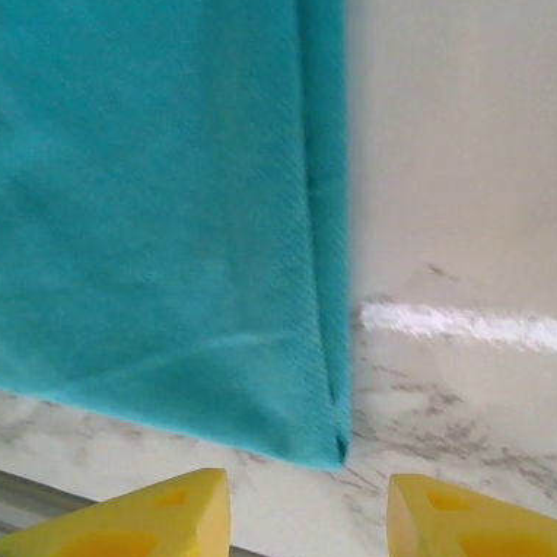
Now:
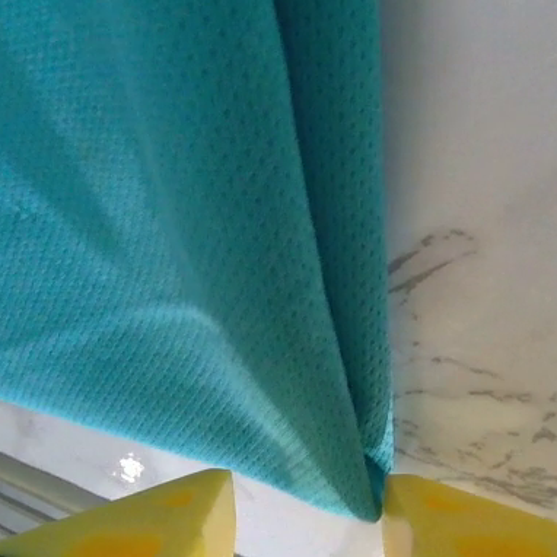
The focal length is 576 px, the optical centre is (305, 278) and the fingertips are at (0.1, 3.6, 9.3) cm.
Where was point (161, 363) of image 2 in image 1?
[216, 376]
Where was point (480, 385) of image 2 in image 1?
[397, 382]
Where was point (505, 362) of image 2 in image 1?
[409, 367]
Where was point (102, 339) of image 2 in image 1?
[180, 361]
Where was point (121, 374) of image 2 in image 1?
[189, 385]
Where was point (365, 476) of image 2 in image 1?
[334, 440]
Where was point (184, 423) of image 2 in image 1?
[225, 416]
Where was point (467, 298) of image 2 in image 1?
[389, 332]
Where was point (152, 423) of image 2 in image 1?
[204, 418]
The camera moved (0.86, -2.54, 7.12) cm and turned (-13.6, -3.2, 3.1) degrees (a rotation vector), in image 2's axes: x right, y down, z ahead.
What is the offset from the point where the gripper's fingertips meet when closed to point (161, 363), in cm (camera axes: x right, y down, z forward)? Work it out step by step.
Same point in image 1: (216, 376)
Lens distortion: small
Corrected for the turn = (216, 376) rotated by (13.6, 3.2, -3.1) degrees = (251, 242)
Shift in y = 242 - 363 = -121 px
Pixels from centre = 242 - 278 = -36 px
Depth = (focal length · move down - pixels from centre · move ahead) / shift = (576 · (-2.54) - (-36) · 7.12) / (-121) = (-1463.04 - (-256.32)) / (-121) = -1206.72 / (-121) = 10.0 cm
Right of the camera = (x - centre x) · depth / focal length = (161 - 305) · 10.0 / 576 = -2.5 cm
Down from the camera = (y - centre y) · depth / focal length = (363 - 278) · 10.0 / 576 = 1.5 cm
From the fingertips = (right, down, depth) - fingertips = (-2.5, 1.5, 10.0) - (0.1, 3.6, 9.3) = (-2.6, -2.1, 0.7) cm
Would closing now pinch that exact spot? maybe
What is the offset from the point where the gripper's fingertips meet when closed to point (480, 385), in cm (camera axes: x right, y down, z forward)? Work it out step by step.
Same point in image 1: (397, 382)
Lens distortion: small
Corrected for the turn = (397, 382) rotated by (13.6, 3.2, -3.1) degrees = (431, 239)
Shift in y = 239 - 385 = -146 px
Pixels from centre = 239 - 278 = -39 px
Depth = (focal length · move down - pixels from centre · move ahead) / shift = (576 · (-2.54) - (-39) · 7.12) / (-146) = (-1463.04 - (-277.68)) / (-146) = -1185.36 / (-146) = 8.1 cm
Right of the camera = (x - centre x) · depth / focal length = (480 - 305) · 8.1 / 576 = 2.5 cm
Down from the camera = (y - centre y) · depth / focal length = (385 - 278) · 8.1 / 576 = 1.5 cm
From the fingertips = (right, down, depth) - fingertips = (2.5, 1.5, 8.1) - (0.1, 3.6, 9.3) = (2.4, -2.1, -1.2) cm
Would closing now pinch that exact spot? no
